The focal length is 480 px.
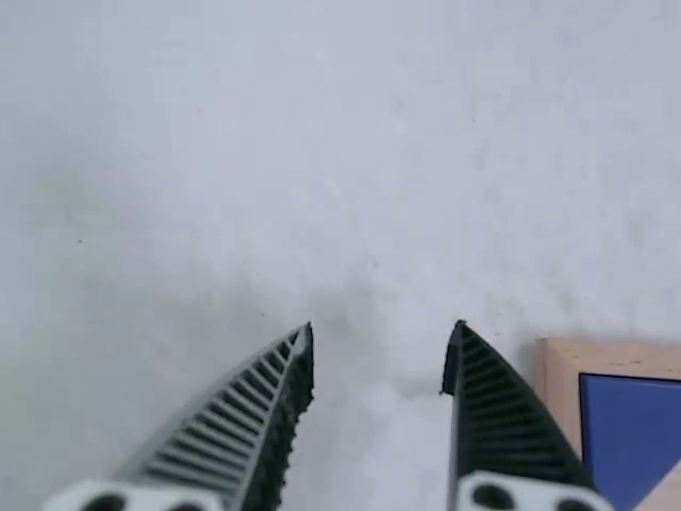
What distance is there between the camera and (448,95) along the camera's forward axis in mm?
163

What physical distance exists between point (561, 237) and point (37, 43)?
7.55 inches

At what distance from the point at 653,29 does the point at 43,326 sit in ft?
0.735

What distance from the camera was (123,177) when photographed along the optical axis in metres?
0.161

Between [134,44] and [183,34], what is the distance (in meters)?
0.018

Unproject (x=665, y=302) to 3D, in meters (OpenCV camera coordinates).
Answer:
(0.101, 0.016, 0.146)

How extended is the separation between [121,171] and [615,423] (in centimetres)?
16.9

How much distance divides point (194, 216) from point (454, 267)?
3.33 inches

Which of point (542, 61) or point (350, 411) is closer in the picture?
point (350, 411)

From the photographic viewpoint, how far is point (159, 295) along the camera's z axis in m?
0.152

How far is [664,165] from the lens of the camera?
155 mm

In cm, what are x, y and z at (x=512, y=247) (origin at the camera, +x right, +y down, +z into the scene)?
(5.7, -0.1, 15.1)

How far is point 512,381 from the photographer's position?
0.108m

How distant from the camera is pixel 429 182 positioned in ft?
0.514

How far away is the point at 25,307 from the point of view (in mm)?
152

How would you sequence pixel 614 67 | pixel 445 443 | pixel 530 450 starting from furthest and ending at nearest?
pixel 614 67 → pixel 445 443 → pixel 530 450

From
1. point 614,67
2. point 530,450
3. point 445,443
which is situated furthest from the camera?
point 614,67

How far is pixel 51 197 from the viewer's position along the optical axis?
6.32 inches

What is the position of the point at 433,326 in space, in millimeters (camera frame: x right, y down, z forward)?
(32, 23, 146)

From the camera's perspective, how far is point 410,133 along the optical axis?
16.1cm

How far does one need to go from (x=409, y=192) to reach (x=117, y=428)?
0.114 m

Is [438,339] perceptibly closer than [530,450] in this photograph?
No
